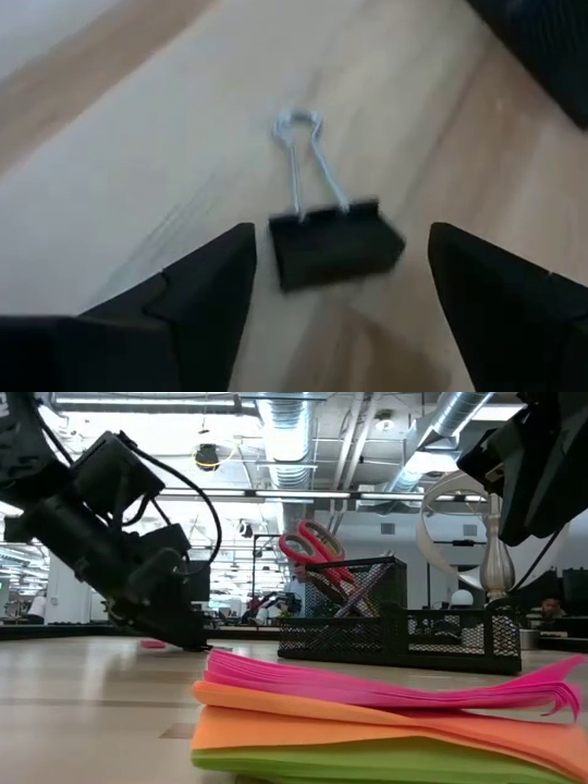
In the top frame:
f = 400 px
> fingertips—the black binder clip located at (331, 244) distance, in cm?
0.4 cm
